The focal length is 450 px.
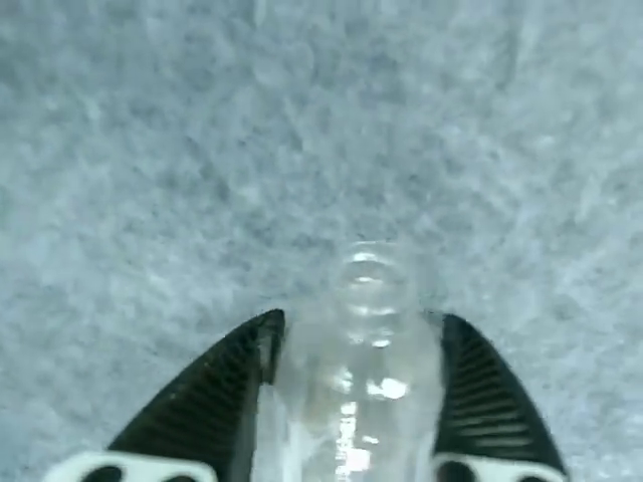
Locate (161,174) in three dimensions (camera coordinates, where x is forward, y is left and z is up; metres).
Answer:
(0.111, 0.042, 0.016)

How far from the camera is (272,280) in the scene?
12.3 cm

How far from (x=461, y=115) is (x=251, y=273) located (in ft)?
0.216

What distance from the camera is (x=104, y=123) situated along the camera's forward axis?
10.6cm

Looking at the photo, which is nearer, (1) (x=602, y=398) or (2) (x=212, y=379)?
(2) (x=212, y=379)

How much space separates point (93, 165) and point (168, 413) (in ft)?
0.209

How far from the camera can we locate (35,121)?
10.7cm

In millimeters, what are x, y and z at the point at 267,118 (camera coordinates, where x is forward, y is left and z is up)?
(101, 15, 27)

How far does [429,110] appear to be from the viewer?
3.82 inches

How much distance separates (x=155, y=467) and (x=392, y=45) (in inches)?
3.46

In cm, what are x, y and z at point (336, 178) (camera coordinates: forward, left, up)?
(10.7, -0.1, 1.5)

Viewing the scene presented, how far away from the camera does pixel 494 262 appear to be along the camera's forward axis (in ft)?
0.370

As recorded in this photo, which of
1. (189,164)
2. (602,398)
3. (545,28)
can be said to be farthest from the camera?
(602,398)

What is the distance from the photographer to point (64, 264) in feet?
0.418

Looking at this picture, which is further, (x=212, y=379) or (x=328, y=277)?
(x=328, y=277)

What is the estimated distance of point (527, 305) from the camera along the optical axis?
118mm

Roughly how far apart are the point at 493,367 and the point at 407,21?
7.5cm

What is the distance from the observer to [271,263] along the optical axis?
0.394 feet

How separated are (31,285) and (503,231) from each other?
13.2 centimetres

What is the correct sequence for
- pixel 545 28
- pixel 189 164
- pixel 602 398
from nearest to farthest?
pixel 545 28 < pixel 189 164 < pixel 602 398

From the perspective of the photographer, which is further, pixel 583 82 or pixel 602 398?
pixel 602 398

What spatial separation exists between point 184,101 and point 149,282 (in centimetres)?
5.3

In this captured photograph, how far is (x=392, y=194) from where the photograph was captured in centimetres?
10.7
